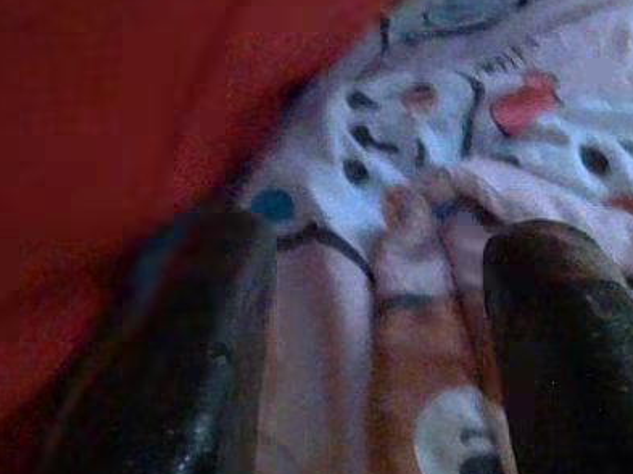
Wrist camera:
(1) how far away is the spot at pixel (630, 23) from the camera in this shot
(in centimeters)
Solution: 49.6 cm
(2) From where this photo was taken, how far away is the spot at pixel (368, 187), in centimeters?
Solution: 38.3 cm
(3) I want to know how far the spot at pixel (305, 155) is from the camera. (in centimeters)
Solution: 37.9 cm
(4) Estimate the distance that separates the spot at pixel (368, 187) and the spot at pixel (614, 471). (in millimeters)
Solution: 326 mm
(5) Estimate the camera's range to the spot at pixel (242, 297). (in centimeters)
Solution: 7.8 cm
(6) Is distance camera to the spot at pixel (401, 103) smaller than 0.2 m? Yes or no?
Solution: No
